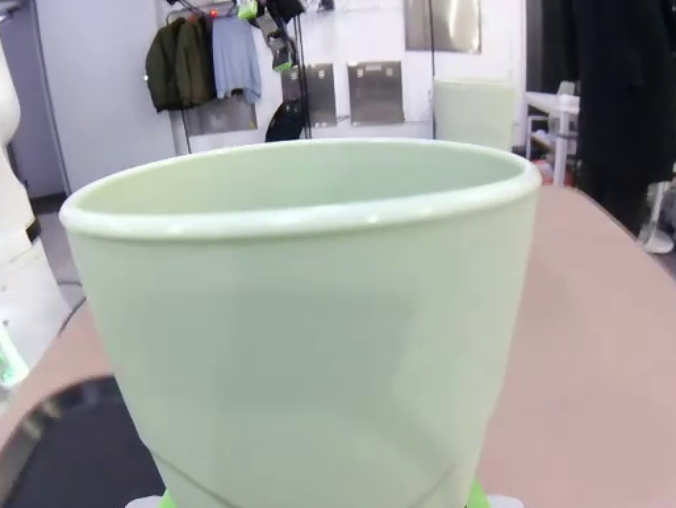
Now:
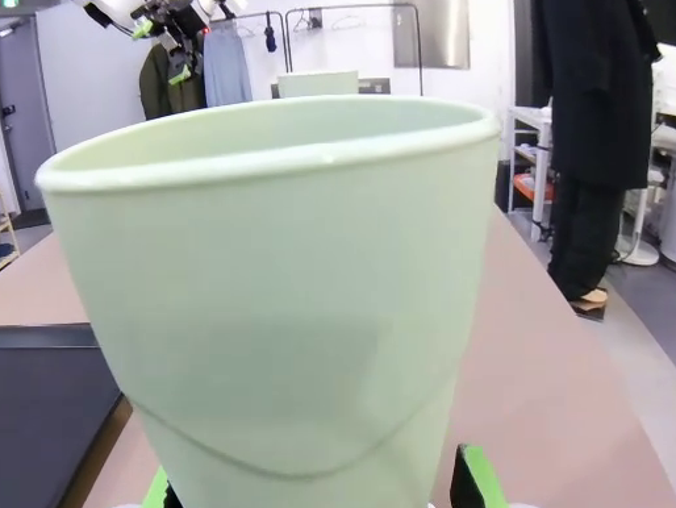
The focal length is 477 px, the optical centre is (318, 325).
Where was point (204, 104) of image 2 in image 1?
[213, 91]
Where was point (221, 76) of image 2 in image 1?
[230, 59]
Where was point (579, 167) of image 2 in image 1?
[609, 160]
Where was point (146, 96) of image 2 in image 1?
[153, 80]
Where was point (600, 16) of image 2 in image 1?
[633, 13]
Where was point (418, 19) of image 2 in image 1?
[430, 1]
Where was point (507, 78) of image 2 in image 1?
[517, 63]
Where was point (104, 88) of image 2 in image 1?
[108, 72]
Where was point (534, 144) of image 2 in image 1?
[550, 130]
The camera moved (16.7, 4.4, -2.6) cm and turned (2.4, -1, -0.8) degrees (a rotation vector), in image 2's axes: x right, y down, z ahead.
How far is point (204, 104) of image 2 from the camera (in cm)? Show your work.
Same point in image 1: (213, 91)
Lens distortion: too large to triangulate
Depth ≈ 337.8 cm
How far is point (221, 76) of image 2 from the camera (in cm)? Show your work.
Same point in image 1: (230, 59)
Lens distortion: too large to triangulate
Depth ≈ 320.6 cm
